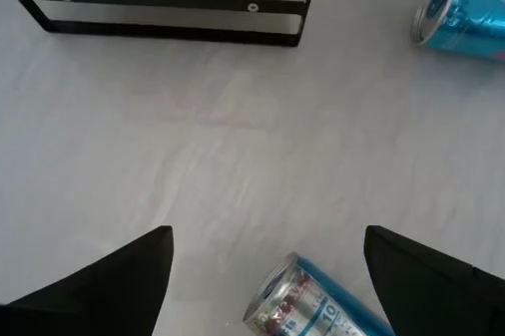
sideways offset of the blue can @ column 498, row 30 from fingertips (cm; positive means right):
15.9
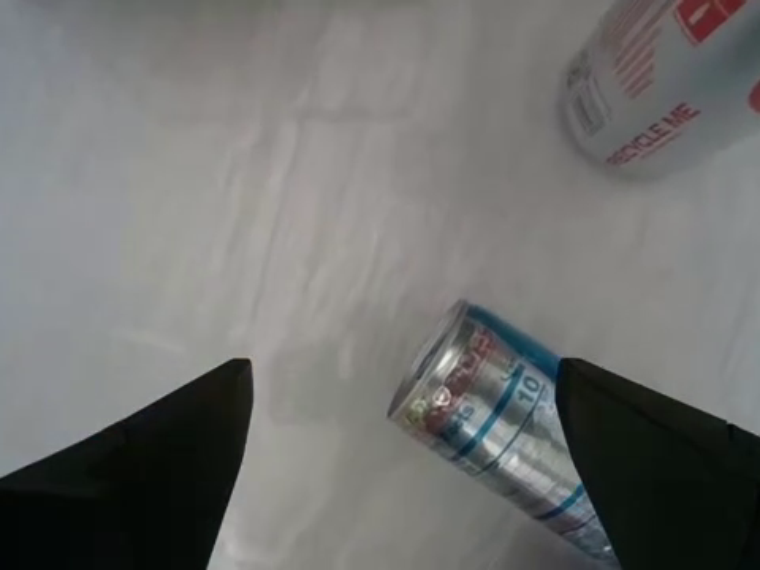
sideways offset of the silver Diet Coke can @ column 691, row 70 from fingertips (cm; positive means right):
8.3
